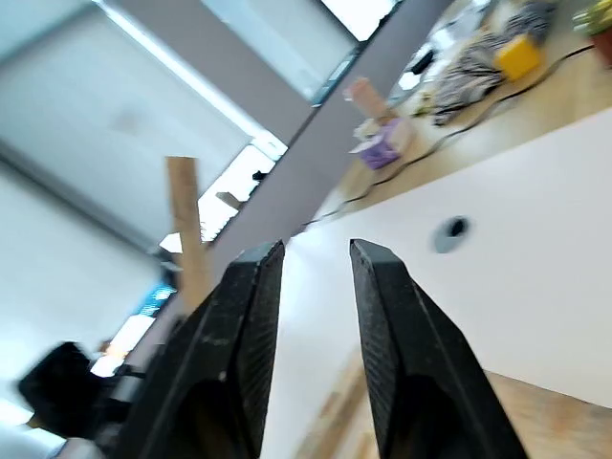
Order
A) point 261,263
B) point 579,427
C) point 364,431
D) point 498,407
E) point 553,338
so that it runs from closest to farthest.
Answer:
1. point 498,407
2. point 261,263
3. point 579,427
4. point 553,338
5. point 364,431

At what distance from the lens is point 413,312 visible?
6.2 centimetres

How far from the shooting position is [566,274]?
0.234 metres

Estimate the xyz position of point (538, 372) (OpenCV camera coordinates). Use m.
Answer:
(0.161, 0.095, 0.206)

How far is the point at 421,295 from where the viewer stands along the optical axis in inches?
2.59

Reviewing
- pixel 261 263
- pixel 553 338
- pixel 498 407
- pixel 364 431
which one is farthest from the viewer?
pixel 364 431

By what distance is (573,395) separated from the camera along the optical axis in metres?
0.180

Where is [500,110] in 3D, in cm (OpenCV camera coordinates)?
(33.5, -22.9, 51.6)

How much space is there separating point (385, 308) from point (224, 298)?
3.5cm

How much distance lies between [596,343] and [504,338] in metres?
0.062

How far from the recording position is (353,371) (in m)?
0.357

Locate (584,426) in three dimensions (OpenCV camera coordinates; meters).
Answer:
(0.143, 0.099, 0.148)

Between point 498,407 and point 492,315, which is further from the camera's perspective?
point 492,315

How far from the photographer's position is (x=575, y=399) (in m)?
0.161

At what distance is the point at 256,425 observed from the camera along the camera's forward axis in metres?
0.064

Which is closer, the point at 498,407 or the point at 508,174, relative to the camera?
the point at 498,407

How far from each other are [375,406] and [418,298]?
1.04 inches

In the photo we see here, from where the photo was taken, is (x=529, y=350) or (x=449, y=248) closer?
(x=529, y=350)

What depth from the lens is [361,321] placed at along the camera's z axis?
80 mm

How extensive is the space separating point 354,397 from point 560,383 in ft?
0.651

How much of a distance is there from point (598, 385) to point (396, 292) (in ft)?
0.664

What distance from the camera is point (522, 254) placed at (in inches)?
11.06
